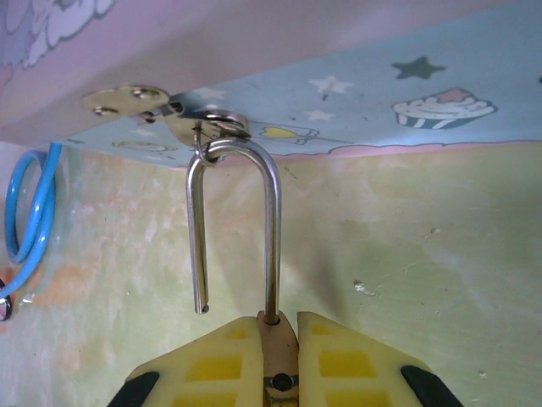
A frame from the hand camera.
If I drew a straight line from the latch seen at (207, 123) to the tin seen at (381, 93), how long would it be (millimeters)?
~36 millimetres
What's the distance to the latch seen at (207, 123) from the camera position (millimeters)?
~70 millimetres
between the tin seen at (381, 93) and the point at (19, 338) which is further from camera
The point at (19, 338)
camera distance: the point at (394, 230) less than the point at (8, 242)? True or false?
True
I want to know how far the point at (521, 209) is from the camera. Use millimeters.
~74 millimetres
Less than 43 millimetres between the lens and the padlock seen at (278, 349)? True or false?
False
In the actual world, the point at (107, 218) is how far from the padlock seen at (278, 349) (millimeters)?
~162 millimetres
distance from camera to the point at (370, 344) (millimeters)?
~72 millimetres
